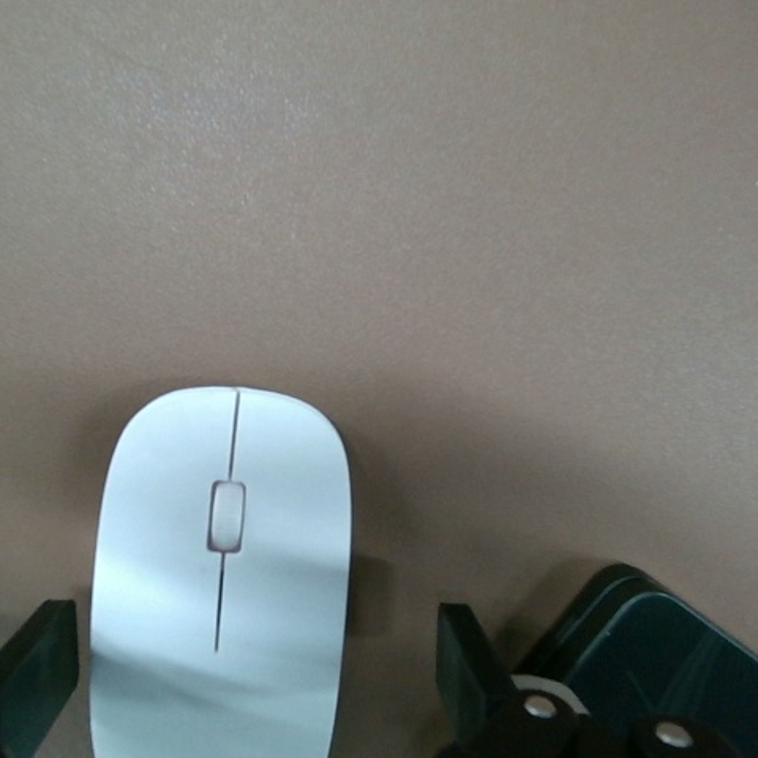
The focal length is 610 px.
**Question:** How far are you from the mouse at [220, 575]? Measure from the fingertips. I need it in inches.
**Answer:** I estimate 1.2 in.

